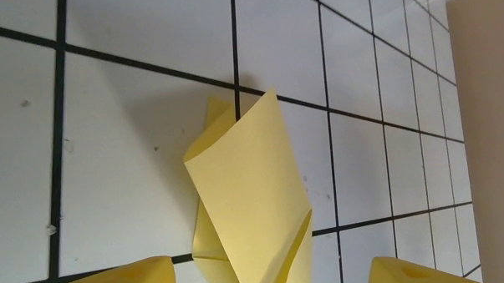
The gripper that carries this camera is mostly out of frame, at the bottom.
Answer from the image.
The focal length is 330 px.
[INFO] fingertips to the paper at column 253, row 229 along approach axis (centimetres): 7.4
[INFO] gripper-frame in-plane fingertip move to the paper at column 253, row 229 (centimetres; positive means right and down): -0.9, 4.6
